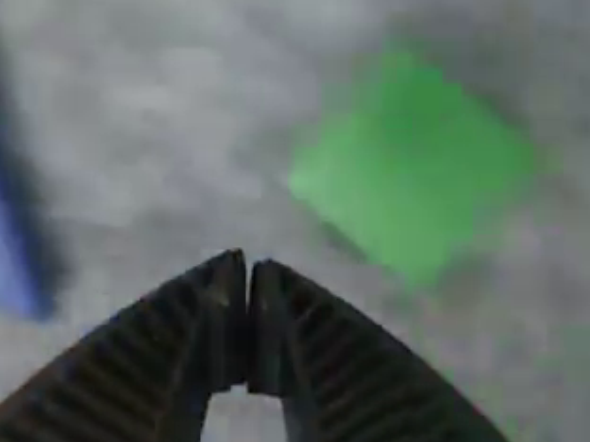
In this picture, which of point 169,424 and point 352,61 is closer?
point 169,424

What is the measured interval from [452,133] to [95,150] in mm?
70

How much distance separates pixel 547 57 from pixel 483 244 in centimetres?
4.1

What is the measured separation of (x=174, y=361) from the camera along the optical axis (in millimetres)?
107

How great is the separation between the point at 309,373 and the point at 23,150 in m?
0.09

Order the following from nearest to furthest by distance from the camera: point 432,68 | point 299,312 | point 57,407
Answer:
point 57,407 → point 299,312 → point 432,68

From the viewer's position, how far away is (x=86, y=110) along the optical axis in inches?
6.52

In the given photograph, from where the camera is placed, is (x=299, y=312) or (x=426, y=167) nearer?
(x=299, y=312)

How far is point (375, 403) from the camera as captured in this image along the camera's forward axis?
100mm

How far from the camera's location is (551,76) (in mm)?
167

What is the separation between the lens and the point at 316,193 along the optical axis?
0.547 ft

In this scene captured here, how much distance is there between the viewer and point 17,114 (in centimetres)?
16.5

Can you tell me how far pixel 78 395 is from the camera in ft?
0.32

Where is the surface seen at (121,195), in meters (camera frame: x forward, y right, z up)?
(0.173, -0.035, 0.005)

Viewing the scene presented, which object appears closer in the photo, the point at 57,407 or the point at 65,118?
the point at 57,407

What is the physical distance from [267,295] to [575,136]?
8.5cm

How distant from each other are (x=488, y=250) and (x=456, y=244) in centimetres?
1.5

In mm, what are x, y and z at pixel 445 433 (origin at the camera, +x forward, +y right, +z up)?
(95, 16, -23)

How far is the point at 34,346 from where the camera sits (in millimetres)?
186

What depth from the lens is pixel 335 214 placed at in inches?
6.62

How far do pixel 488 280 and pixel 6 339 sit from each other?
0.338 ft

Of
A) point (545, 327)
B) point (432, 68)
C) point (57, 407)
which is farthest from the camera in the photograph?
point (545, 327)

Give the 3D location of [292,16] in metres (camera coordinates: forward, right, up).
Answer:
(0.160, -0.001, 0.039)
